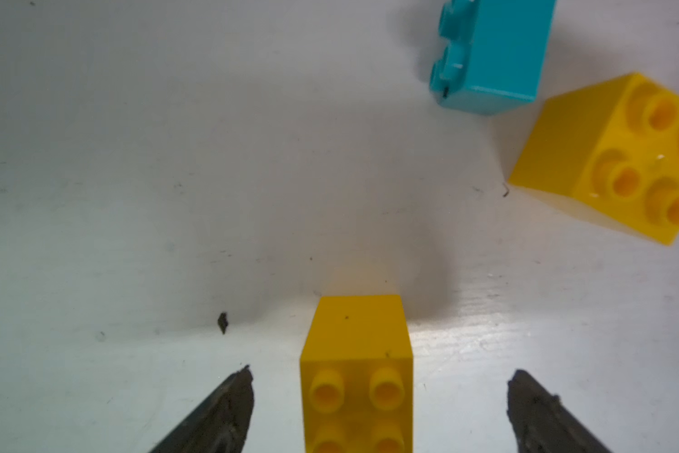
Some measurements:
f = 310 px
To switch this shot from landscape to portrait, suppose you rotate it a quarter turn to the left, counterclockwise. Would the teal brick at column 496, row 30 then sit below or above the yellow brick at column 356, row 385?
Above.
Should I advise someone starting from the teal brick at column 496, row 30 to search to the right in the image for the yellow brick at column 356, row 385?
No.
